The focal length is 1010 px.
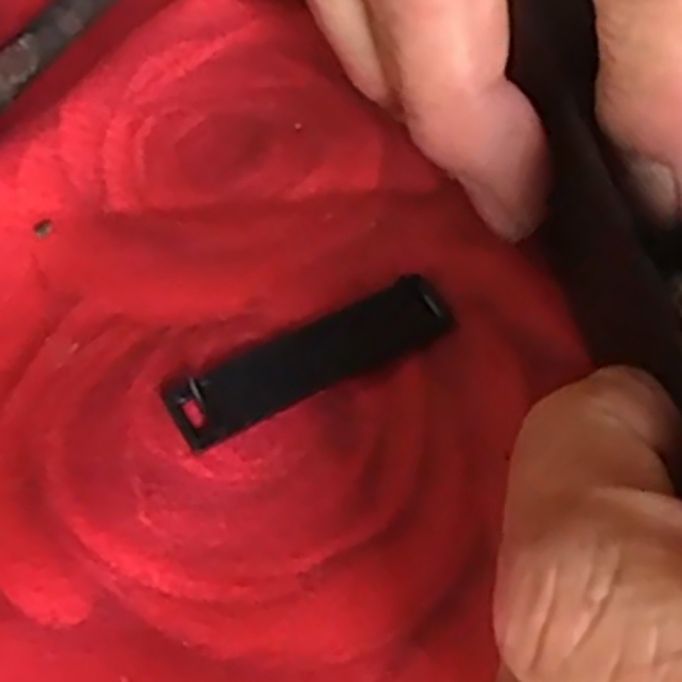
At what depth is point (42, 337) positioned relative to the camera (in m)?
0.163

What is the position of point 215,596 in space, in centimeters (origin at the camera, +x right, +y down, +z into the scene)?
(-1.7, 3.5, 13.9)

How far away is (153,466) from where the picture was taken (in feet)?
0.472

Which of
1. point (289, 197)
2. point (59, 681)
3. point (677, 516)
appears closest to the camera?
point (677, 516)

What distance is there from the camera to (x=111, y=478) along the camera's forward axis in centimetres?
14.3

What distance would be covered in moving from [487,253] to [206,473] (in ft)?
0.193

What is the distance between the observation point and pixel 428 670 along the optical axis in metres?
0.130

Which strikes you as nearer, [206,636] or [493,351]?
[206,636]

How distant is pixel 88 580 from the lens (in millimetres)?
136

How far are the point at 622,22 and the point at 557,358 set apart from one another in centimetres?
5.0

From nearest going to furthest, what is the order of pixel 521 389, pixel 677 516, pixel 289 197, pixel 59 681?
pixel 677 516 < pixel 59 681 < pixel 521 389 < pixel 289 197

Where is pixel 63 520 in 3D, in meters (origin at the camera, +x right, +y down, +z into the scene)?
(-0.038, 0.025, 0.139)

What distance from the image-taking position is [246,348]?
15.5cm

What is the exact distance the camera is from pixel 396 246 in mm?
169

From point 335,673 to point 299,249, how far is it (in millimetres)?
70

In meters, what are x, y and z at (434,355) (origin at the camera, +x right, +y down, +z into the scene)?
(0.015, 0.002, 0.160)

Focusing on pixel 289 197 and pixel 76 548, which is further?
pixel 289 197

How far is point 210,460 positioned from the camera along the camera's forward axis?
0.482 ft

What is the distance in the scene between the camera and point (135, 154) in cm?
18.8

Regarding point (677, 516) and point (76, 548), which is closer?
point (677, 516)

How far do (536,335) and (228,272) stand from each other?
0.051 metres

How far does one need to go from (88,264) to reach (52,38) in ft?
0.191

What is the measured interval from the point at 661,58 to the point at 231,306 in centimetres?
7.2
